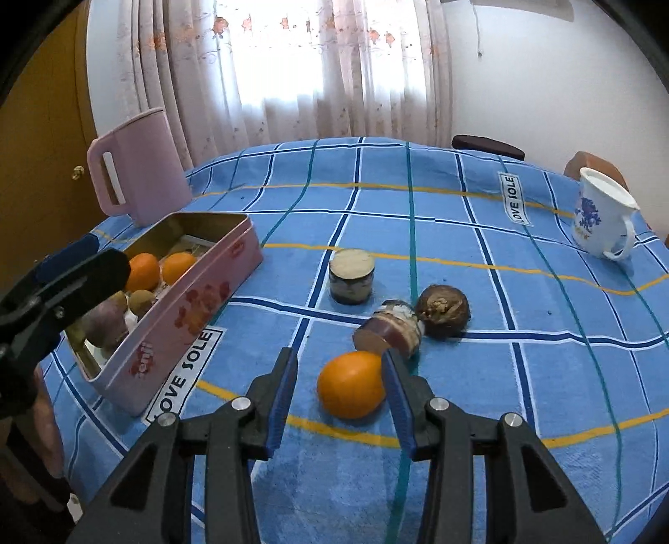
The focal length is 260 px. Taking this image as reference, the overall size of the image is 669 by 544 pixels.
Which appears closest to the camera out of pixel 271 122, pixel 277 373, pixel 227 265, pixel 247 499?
pixel 247 499

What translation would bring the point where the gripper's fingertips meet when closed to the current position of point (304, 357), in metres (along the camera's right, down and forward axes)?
(-0.022, 0.008, 0.030)

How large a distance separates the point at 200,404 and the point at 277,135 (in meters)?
1.285

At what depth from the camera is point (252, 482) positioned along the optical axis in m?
0.099

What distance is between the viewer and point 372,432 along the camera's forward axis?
121 mm

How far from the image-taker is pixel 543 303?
163 mm

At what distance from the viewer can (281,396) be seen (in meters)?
0.084

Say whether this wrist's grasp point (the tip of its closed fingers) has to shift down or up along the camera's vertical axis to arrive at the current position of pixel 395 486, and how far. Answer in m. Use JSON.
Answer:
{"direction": "down", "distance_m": 0.060}

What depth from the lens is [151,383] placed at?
0.453 ft

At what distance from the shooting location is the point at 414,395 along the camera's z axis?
8.2 cm

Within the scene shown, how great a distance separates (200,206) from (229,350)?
1.085 ft

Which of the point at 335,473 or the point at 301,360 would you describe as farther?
the point at 301,360

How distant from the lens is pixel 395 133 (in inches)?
61.22

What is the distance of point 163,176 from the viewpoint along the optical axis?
0.355m

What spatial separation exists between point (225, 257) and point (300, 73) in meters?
1.299

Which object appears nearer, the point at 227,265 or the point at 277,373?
the point at 277,373

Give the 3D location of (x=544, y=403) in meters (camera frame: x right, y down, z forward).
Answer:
(0.126, 0.070, 0.107)

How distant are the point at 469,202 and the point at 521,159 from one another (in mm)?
1786

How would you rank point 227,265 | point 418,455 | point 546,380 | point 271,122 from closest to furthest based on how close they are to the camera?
point 418,455 → point 546,380 → point 227,265 → point 271,122

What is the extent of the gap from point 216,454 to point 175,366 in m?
0.141

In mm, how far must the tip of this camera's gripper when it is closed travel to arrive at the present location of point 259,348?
67

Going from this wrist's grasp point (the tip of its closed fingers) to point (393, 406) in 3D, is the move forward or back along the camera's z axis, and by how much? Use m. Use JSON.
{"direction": "back", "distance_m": 0.038}

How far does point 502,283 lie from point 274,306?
191 mm

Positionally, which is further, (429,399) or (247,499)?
(429,399)

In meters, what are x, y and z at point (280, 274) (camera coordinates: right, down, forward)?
(-0.051, -0.012, 0.224)

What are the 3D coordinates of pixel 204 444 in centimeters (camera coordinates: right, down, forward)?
(-4.2, 4.9, 6.2)

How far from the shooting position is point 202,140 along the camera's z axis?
32.65 inches
